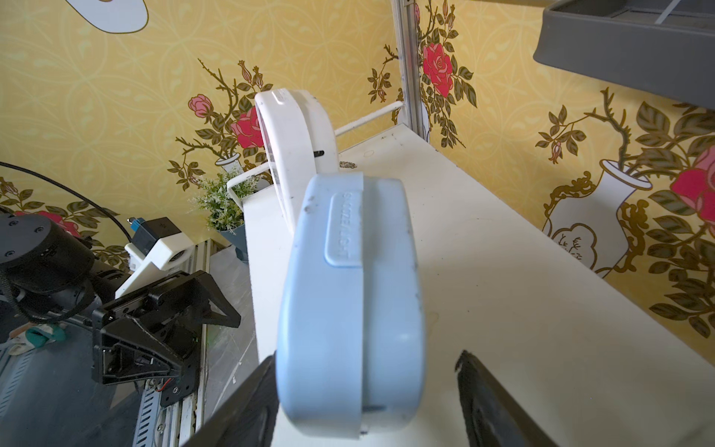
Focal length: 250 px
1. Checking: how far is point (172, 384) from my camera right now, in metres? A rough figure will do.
0.50 metres.
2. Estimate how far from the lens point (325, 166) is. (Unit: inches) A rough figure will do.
6 inches.
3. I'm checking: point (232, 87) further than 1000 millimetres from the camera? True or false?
False.
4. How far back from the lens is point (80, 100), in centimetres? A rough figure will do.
49 centimetres.
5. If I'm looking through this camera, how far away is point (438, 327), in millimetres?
147 millimetres.
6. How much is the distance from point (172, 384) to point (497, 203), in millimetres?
652 millimetres.
